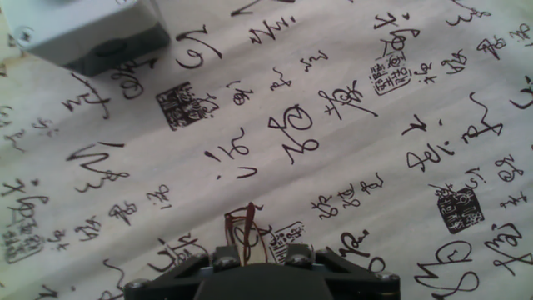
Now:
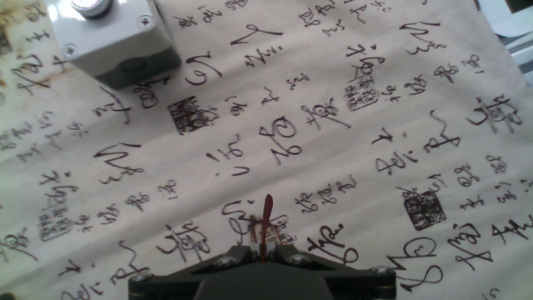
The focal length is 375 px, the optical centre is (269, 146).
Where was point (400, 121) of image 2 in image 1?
[435, 106]
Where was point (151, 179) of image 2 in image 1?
[139, 185]
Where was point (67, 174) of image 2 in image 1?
[35, 182]
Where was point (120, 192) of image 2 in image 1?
[101, 202]
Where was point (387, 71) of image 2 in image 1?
[422, 46]
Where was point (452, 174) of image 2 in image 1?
[493, 167]
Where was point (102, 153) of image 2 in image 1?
[76, 156]
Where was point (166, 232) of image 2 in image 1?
[160, 246]
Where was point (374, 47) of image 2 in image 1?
[407, 16]
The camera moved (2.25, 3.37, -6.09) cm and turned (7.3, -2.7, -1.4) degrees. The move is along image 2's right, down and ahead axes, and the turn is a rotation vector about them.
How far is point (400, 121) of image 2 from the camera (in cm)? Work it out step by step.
Match in image 1: (435, 106)
Lens distortion: small
With the camera's turn undone = (435, 106) rotated by (-7.3, 2.7, 1.4) degrees = (456, 158)
Parallax in x = 456 − 400 = 56 px
Pixels from centre = 456 − 269 = 187 px
Depth = (focal length × move right − pixels from centre × move ahead) / parallax = (375 × 2.25 − 187 × (-6.09)) / 56 = (843.75 − (-1138.83)) / 56 = 1982.58 / 56 = 35.4 cm
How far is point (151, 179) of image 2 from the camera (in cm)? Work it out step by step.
Match in image 1: (139, 185)
Lens distortion: small
With the camera's turn undone = (139, 185) rotated by (-7.3, 2.7, 1.4) degrees = (155, 230)
Parallax in y = 230 − 179 = 51 px
Pixels from centre = 230 − 146 = 84 px
Depth = (focal length × move down − pixels from centre × move ahead) / parallax = (375 × 3.37 − 84 × (-6.09)) / 51 = (1263.75 − (-511.56)) / 51 = 1775.31 / 51 = 34.8 cm
